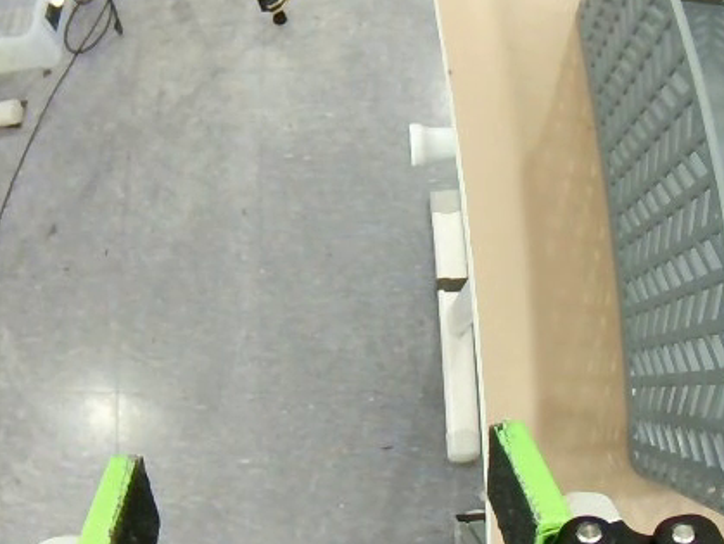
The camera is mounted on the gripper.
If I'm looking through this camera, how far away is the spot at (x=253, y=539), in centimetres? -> 111.7 cm
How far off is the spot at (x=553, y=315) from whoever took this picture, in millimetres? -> 310 mm
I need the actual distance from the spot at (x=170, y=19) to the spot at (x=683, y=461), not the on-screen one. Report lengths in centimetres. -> 141.1 cm
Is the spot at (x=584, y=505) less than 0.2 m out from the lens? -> yes
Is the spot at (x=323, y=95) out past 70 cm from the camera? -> yes
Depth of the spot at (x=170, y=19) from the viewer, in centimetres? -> 132.7 cm
